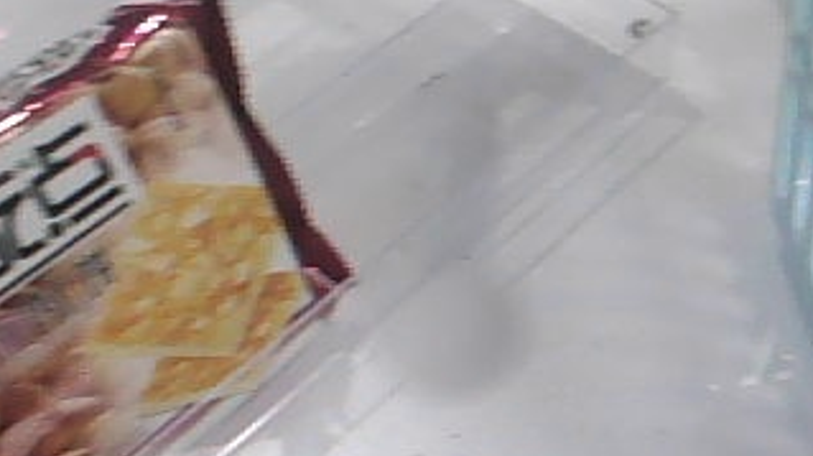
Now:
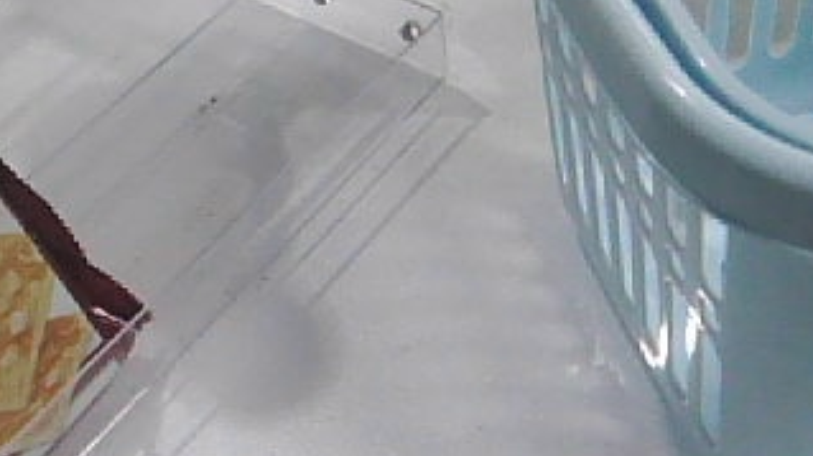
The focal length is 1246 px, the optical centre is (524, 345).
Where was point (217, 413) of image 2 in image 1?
[410, 383]
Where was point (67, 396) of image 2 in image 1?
[272, 349]
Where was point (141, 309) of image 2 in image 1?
[350, 274]
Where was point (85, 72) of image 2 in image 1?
[317, 39]
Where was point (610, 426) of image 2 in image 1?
[797, 448]
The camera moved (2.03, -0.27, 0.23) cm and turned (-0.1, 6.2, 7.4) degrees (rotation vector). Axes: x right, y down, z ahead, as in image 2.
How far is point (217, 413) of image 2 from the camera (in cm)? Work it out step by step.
In image 1: (410, 383)
Lens distortion: small
Without the rotation = (410, 383) rotated by (0.1, -6.2, -7.4) degrees = (278, 405)
Disparity in x = 278 - 217 = 61 px
Pixels from centre = 278 - 524 = -246 px
Depth = (focal length * move right - pixels from centre * move ahead) / disparity = (1246 * 2.03 - (-246) * 0.23) / 61 = (2529.38 - (-56.58)) / 61 = 2585.96 / 61 = 42.4 cm
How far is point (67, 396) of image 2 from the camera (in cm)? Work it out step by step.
In image 1: (272, 349)
Lens distortion: small
Without the rotation = (272, 349) rotated by (0.1, -6.2, -7.4) degrees = (131, 389)
Disparity in x = 131 - 67 = 64 px
Pixels from centre = 131 - 524 = -393 px
Depth = (focal length * move right - pixels from centre * move ahead) / disparity = (1246 * 2.03 - (-393) * 0.23) / 64 = (2529.38 - (-90.39)) / 64 = 2619.77 / 64 = 40.9 cm
